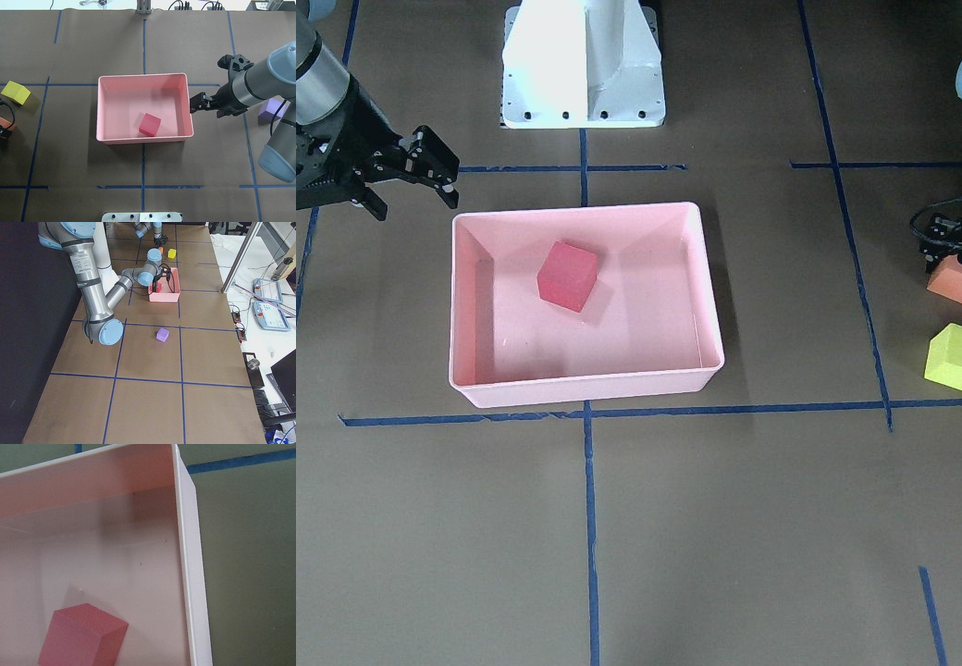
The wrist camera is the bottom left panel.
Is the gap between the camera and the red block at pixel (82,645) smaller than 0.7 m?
yes

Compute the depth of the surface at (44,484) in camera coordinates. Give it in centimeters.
around 32.3 cm

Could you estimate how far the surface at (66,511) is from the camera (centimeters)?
around 39.4 cm

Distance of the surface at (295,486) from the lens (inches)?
around 11.8 in

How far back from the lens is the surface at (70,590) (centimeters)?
around 38.8 cm

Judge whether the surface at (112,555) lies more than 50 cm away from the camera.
no

